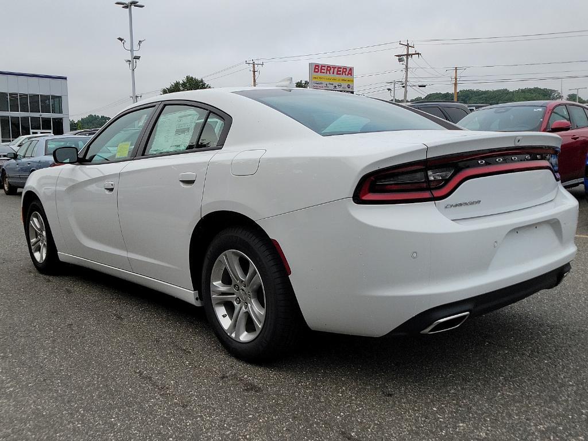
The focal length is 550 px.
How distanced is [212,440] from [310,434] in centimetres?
40

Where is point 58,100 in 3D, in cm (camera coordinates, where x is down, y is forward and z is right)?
(-1092, 5038, -2144)

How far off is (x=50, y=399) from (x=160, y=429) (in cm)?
65

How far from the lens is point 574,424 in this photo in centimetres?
226

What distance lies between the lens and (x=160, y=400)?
8.45 ft

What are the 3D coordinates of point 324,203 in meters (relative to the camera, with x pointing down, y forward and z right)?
(-0.07, 2.41, 0.13)

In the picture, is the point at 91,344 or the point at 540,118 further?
the point at 540,118

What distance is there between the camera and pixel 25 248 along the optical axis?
21.1ft

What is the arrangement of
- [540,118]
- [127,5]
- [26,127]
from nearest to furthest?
[540,118], [127,5], [26,127]

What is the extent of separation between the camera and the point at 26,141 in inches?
566

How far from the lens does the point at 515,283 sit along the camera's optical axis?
253 centimetres

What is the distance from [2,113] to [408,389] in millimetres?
51935

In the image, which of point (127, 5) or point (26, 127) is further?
point (26, 127)

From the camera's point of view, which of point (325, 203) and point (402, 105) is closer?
point (325, 203)

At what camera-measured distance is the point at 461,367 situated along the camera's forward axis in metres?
2.85

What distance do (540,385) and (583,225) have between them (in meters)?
5.07

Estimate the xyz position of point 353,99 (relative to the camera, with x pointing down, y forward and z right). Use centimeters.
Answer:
(-81, 369, 40)

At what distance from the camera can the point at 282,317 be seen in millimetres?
2656

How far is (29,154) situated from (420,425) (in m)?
13.7

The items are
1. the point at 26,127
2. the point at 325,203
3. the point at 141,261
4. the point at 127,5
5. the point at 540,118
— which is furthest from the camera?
the point at 26,127

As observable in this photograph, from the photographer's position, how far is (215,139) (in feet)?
10.5

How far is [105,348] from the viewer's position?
127 inches

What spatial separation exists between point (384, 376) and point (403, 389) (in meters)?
0.16
